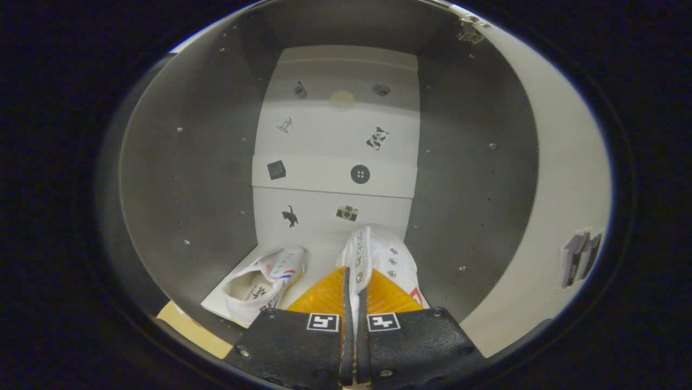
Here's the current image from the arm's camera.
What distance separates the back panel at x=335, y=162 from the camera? 0.347 m.
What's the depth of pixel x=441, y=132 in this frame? 0.227 m or so.
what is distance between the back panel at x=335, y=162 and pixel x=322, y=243 About 0.206 m.
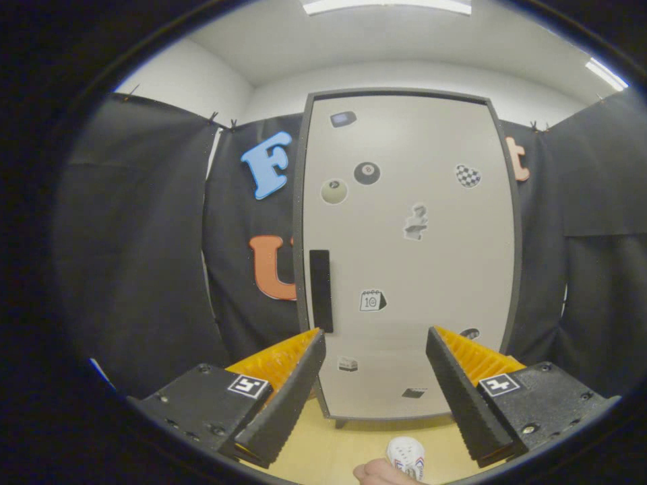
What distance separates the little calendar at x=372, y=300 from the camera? 0.337 m.
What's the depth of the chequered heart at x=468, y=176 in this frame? 0.296 m or so.
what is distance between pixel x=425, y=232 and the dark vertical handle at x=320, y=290 About 0.199 m.
